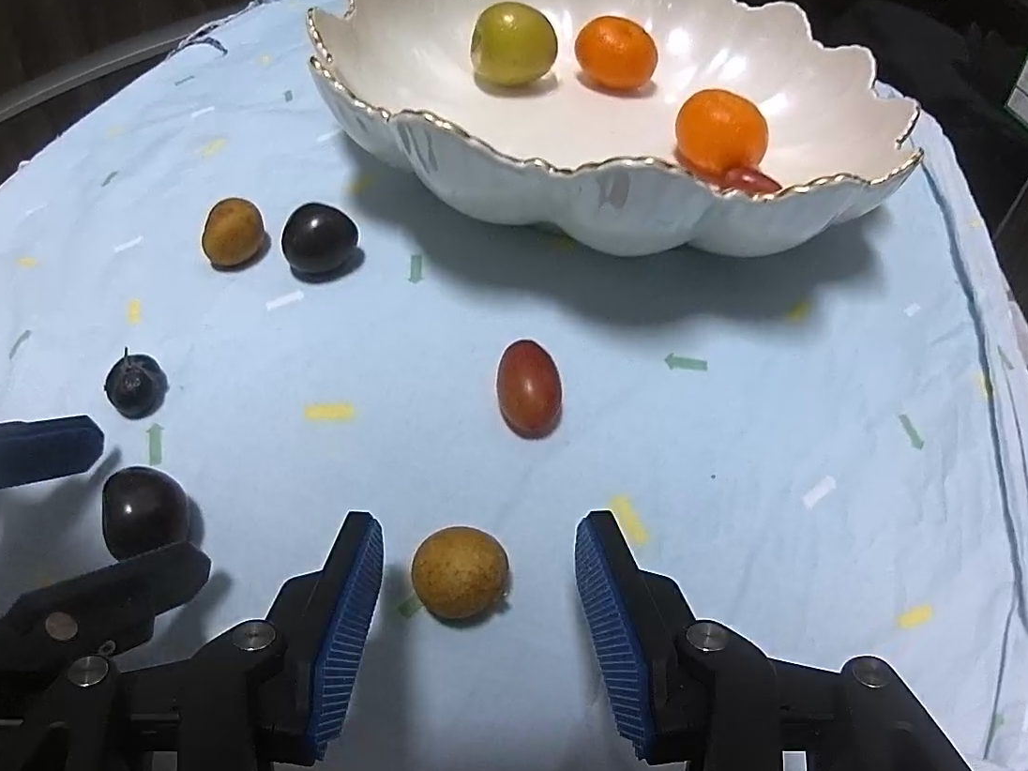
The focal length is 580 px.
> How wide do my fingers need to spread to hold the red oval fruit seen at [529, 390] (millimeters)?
19
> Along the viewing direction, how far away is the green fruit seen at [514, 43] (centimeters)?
26.0
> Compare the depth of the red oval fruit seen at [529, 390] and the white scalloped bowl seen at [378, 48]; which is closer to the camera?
red oval fruit
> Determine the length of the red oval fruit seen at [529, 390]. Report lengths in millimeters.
29
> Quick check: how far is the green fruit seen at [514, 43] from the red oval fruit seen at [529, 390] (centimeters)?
19.6
